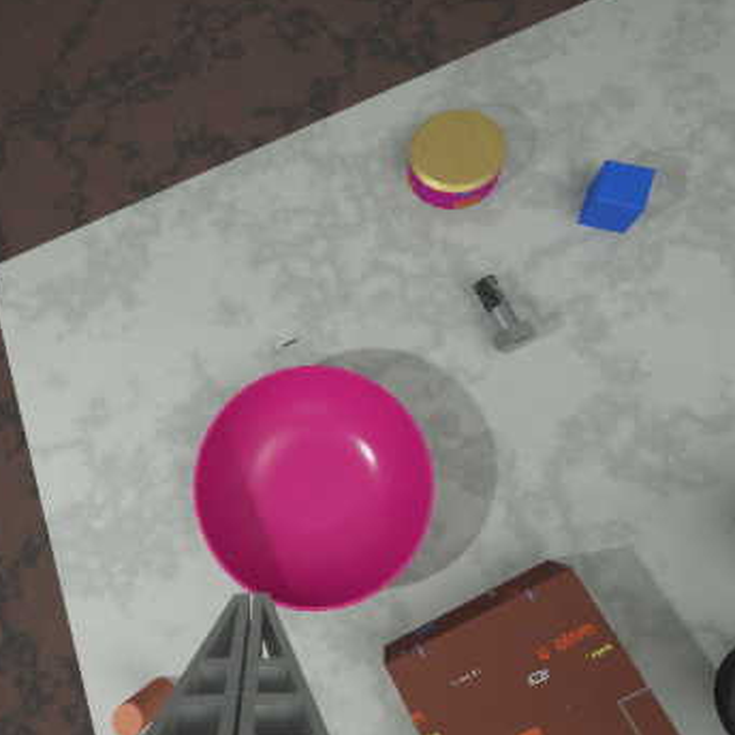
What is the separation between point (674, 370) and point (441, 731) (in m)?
0.334

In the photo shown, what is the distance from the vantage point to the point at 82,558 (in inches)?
16.20

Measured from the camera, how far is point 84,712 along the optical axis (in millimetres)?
914

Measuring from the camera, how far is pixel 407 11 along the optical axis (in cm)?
137.8

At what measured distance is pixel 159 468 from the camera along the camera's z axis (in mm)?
434

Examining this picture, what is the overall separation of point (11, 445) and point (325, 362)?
3.365 feet

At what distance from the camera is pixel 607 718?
1.118 feet

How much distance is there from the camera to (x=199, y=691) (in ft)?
0.351

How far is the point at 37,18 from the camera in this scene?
1418 millimetres

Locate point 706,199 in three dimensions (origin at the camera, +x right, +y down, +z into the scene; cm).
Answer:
(28.4, -14.0, 50.1)

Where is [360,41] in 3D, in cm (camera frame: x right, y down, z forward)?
(-4.0, -81.7, 135.7)

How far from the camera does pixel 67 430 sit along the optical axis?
444 millimetres

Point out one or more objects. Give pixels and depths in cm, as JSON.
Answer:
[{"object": "cylinder", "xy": [142, 708], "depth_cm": 33.0}, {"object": "block", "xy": [616, 197], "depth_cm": 45.9}, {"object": "bolt", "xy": [503, 317], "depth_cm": 44.6}, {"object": "bowl", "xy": [313, 488], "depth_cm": 42.6}, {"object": "box", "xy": [537, 718], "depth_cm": 34.0}, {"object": "can", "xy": [456, 159], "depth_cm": 47.7}]
